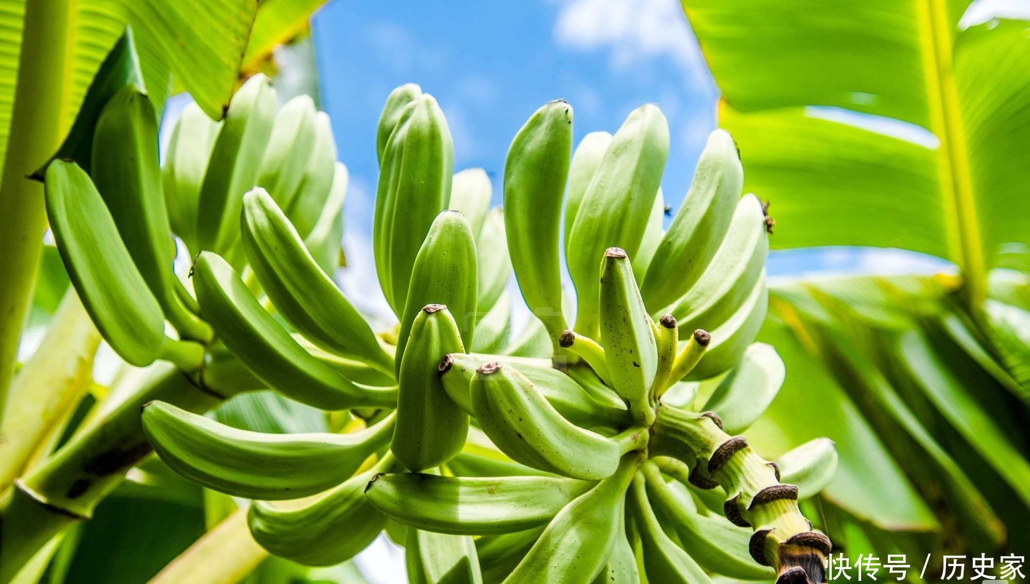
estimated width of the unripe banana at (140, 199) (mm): 34
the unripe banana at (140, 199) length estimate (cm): 14.5
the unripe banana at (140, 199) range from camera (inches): 24.0
